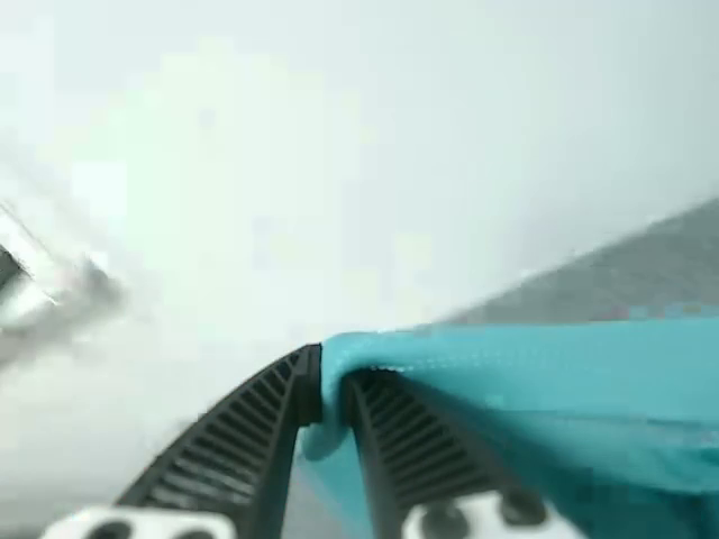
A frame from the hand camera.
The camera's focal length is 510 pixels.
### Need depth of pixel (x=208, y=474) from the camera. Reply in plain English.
The distance between the lens and pixel (x=208, y=474) is 8.6 centimeters.

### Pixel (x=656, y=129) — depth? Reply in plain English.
The distance from the camera to pixel (x=656, y=129) is 51.6 centimeters.

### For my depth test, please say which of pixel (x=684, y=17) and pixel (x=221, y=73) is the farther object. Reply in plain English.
Measured from the camera, the farther of pixel (x=684, y=17) and pixel (x=221, y=73) is pixel (x=221, y=73).

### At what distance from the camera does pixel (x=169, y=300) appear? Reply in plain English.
The depth at pixel (x=169, y=300) is 69.6 centimeters.

